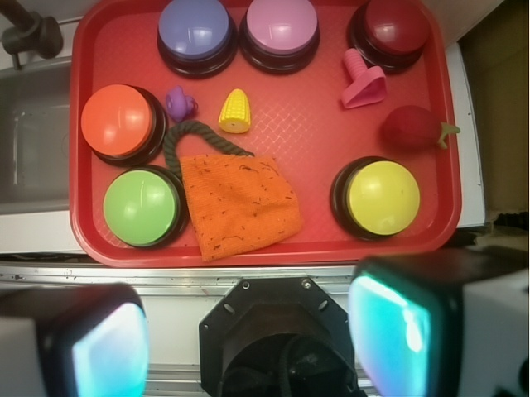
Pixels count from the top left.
How wide must the gripper open to fit around the yellow button in m? Just the number.
Answer:
0.070
Across, is the ribbed corn bigger than 0.04 metres? (yes/no)
Answer:
no
Compute the real length of the ribbed corn. [m] Just the number.
Answer:
0.042
